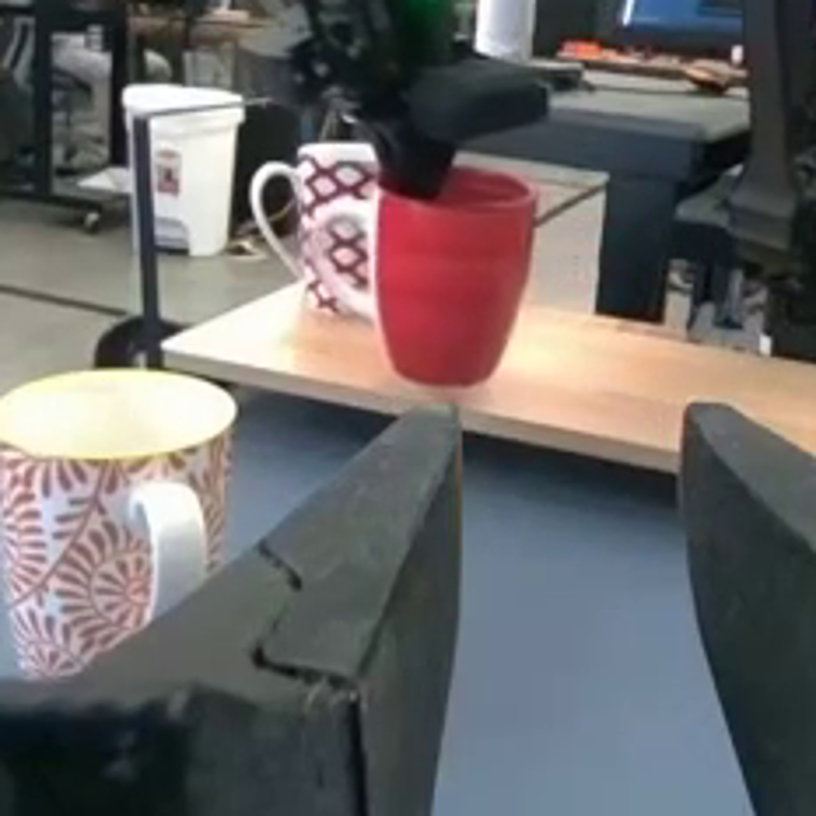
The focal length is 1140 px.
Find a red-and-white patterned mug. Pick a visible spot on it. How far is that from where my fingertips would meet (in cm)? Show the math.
Where the fingertips would meet: pixel (577, 451), depth ≈ 11.0 cm
Red-and-white patterned mug: pixel (117, 432), depth ≈ 38.5 cm
Forward = object depth - fingertip depth = 38.5 - 11.0 = 27.5 cm
Right of the fingertips ≈ -13.1 cm
Down from the fingertips ≈ 4.2 cm
Total distance = √(forward² + right² + down²) = √(27.5² + (-13.1)² + 4.2²) = 30.7 cm
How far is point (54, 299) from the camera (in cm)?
372.8
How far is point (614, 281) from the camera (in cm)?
125.3
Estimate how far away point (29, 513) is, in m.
0.369
